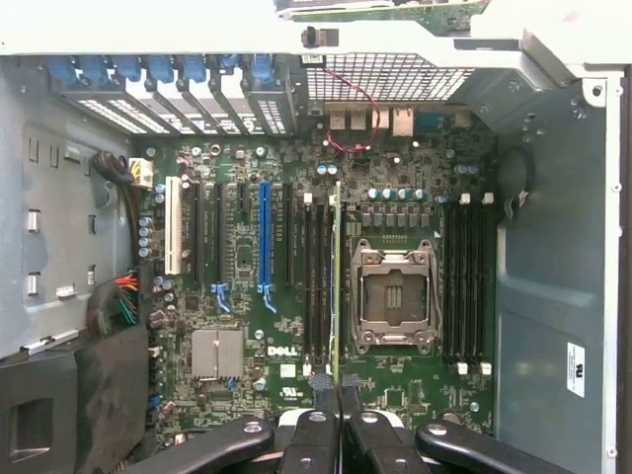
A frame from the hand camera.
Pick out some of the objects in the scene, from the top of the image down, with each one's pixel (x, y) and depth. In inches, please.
1. black cable bundle: [114, 169], 11.5 in
2. white expansion slot: [173, 200], 13.4 in
3. black RAM slot: [197, 208], 13.5 in
4. black RAM slot: [287, 210], 13.5 in
5. black RAM slot: [463, 230], 13.6 in
6. black RAM slot: [219, 246], 13.5 in
7. black RAM slot: [318, 250], 13.7 in
8. black RAM slot: [487, 273], 13.7 in
9. blue expansion slot: [265, 284], 13.4 in
10. green computer motherboard: [263, 300], 13.8 in
11. black RAM slot: [308, 305], 13.6 in
12. black RAM slot: [343, 312], 13.7 in
13. black RAM slot: [326, 313], 13.7 in
14. black cable bundle: [98, 319], 11.1 in
15. black RAM slot: [449, 343], 13.6 in

